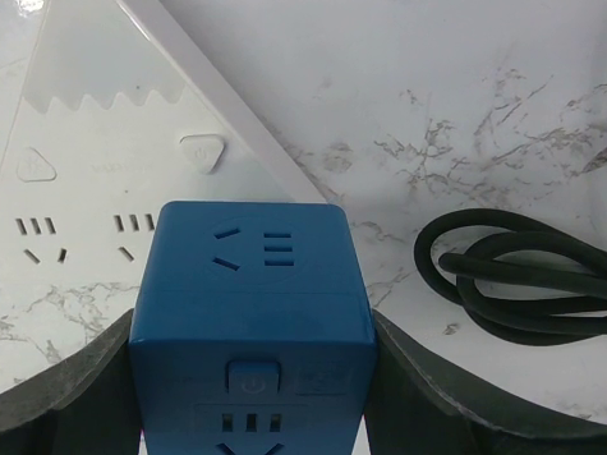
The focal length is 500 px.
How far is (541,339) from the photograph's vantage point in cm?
21.8

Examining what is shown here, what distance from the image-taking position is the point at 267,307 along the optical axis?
0.12 meters

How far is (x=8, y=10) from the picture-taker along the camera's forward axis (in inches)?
7.92

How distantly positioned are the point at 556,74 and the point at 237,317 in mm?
163

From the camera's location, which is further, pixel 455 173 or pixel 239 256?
pixel 455 173

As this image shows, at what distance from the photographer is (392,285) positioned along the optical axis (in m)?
0.23

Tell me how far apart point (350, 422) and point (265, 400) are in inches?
0.98

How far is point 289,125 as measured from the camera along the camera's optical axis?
212mm

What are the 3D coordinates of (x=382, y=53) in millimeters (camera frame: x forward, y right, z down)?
(203, 31, -68)

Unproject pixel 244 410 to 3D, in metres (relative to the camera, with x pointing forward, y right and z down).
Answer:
(0.126, -0.015, 0.047)

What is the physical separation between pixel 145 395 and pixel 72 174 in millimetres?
97

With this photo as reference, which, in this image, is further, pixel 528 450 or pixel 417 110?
pixel 417 110

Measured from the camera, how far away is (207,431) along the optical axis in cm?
12.9

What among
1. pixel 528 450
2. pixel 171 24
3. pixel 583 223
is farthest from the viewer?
pixel 583 223

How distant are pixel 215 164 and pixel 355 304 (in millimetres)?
79

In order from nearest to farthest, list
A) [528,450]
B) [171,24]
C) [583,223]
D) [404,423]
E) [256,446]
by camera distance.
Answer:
1. [528,450]
2. [404,423]
3. [256,446]
4. [171,24]
5. [583,223]

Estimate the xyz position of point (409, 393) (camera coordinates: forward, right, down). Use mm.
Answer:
(96, 20, 32)

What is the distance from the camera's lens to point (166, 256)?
0.439ft

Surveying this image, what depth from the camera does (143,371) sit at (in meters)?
0.12

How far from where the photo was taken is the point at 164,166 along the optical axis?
0.579 ft

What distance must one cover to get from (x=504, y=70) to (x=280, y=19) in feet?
0.29

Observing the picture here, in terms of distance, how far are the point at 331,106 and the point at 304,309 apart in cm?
11.1

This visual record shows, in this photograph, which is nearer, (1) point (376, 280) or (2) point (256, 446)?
(2) point (256, 446)
